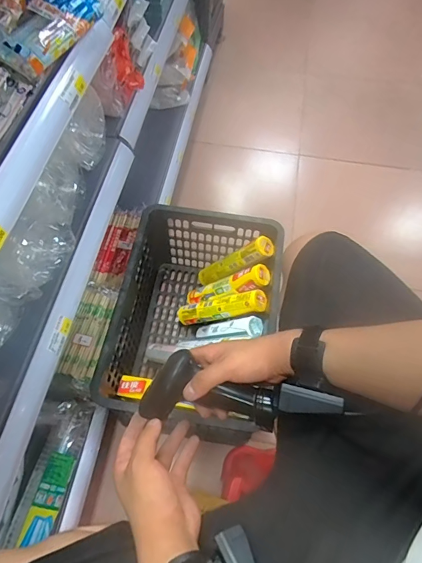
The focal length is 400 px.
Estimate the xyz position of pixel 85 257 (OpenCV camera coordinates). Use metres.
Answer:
(-0.244, -0.048, 0.773)

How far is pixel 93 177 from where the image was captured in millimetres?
759

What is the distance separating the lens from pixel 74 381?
795 mm

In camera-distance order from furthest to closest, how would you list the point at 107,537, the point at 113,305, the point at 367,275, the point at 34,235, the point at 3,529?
the point at 113,305, the point at 3,529, the point at 34,235, the point at 367,275, the point at 107,537

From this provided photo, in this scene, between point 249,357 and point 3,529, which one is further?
point 3,529

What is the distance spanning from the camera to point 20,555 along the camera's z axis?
0.397 m

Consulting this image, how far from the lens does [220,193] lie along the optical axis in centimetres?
149.8

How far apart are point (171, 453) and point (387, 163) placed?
1297mm

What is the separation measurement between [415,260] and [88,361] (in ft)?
3.439

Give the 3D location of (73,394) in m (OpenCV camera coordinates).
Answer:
(-0.274, 0.225, 0.796)

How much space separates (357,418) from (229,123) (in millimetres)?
1512

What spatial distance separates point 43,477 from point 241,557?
1.689 ft

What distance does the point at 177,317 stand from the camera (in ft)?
3.660

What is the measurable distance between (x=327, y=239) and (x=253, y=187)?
92.2cm

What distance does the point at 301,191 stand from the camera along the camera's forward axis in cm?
138.7

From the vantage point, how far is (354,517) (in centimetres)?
38.6

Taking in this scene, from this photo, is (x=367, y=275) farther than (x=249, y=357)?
Yes

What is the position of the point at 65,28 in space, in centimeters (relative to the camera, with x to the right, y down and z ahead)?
(-18.8, -32.7, 51.0)

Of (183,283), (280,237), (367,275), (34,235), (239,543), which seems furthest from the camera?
(183,283)

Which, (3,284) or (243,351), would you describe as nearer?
(243,351)

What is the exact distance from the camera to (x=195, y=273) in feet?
3.861

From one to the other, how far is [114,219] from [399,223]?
904 millimetres

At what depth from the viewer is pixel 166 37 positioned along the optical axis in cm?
100.9
